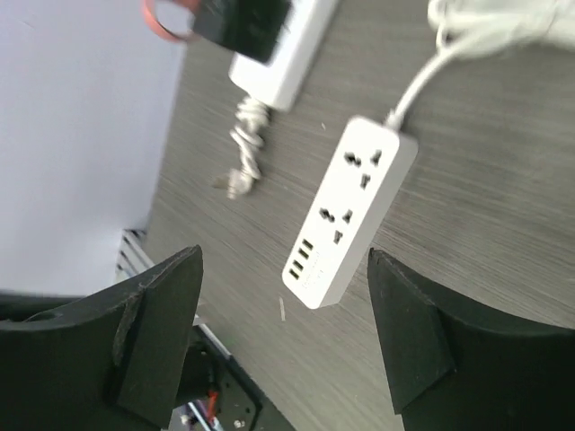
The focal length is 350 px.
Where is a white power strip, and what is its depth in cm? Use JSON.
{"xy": [374, 156], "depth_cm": 25.6}
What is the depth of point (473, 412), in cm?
6.8
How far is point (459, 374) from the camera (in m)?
0.069
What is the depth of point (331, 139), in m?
0.320
